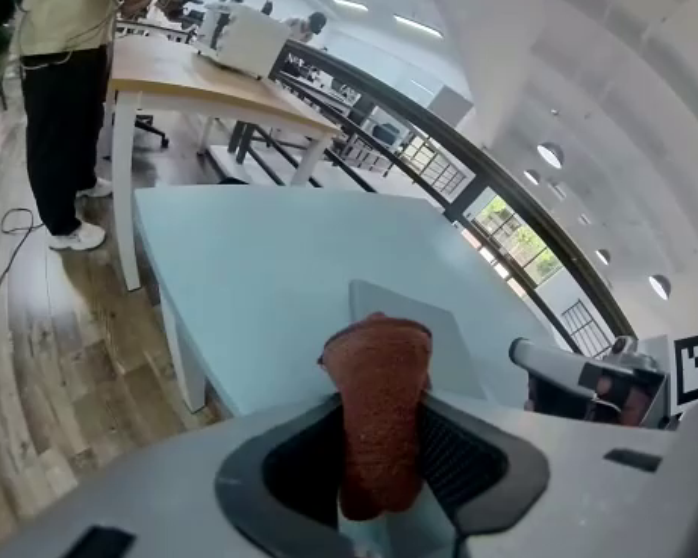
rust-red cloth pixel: (380, 406)
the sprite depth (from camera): Sprite not visible.
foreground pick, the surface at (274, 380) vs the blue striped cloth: Not in this picture.
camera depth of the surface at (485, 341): 31.4 centimetres.
